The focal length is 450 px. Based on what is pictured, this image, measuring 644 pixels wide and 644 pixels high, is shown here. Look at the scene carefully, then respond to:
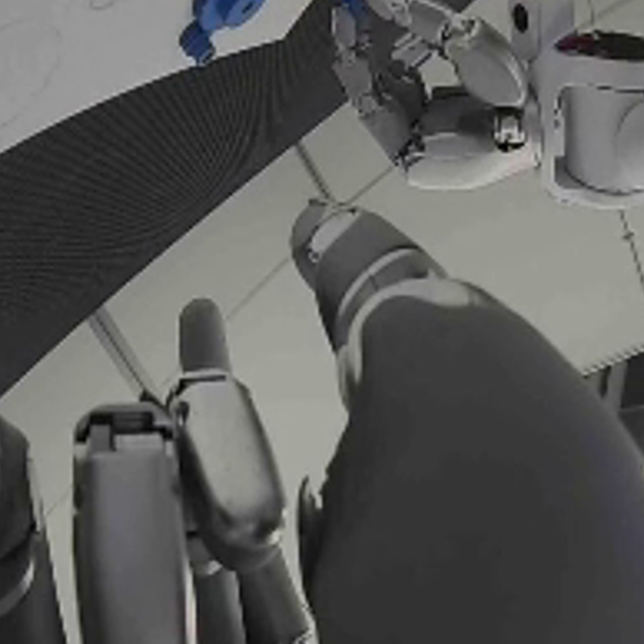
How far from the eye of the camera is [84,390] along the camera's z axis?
4.019ft

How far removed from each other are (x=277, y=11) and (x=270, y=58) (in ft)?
0.387

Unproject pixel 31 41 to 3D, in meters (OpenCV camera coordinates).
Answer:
(-0.141, -0.115, 0.180)

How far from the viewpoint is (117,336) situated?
1.302 m

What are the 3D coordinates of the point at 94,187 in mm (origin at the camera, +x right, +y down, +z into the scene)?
(-228, -114, 415)

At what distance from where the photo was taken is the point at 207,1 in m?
0.259

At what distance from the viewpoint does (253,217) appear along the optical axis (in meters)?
1.304

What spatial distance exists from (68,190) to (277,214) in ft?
3.091

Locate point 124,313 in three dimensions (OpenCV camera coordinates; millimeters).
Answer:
(-605, -31, 1300)

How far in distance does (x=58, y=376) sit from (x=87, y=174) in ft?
3.326

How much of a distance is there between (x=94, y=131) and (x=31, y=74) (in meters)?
0.132

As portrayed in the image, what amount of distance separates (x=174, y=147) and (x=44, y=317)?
0.301 metres

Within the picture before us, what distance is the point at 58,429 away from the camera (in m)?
1.164

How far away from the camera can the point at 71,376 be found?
1.207 meters

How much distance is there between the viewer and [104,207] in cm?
48.2

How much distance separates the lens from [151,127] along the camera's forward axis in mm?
413

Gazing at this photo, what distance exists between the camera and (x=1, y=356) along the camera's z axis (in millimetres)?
549
